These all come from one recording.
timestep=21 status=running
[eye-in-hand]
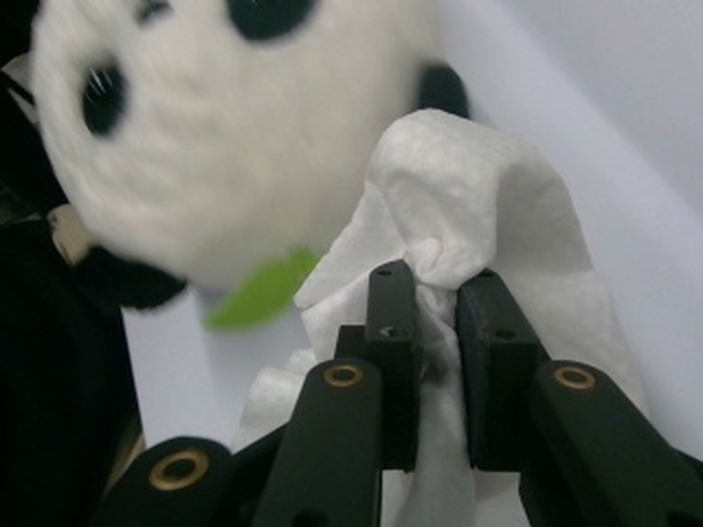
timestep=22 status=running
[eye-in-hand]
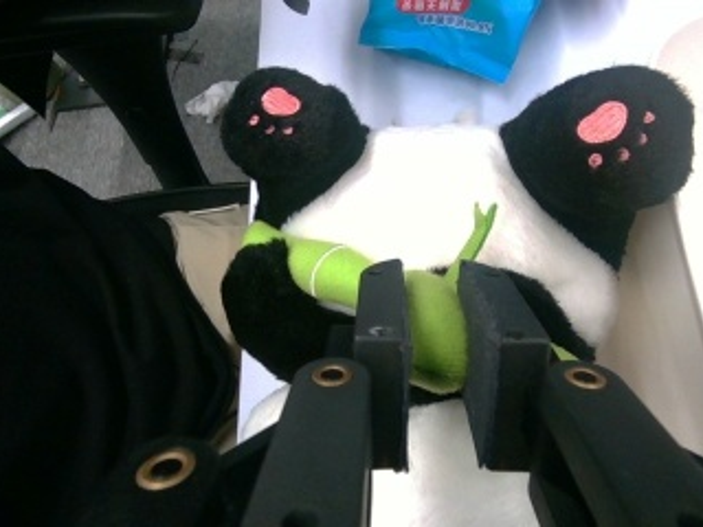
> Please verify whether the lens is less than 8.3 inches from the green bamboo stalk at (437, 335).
yep
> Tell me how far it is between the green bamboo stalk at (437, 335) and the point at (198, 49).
57.9 inches or so.
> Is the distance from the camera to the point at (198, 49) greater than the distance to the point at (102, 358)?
yep
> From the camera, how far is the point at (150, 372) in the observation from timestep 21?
About 7.7 inches.
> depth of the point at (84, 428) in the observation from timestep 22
Estimated at 14.0 inches.
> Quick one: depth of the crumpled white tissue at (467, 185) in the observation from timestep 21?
Maybe 3.2 inches.
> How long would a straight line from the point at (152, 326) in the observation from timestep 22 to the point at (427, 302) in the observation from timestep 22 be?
I'd say 13.6 inches.
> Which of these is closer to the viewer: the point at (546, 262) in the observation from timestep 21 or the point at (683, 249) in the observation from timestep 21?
It's the point at (546, 262) in the observation from timestep 21.
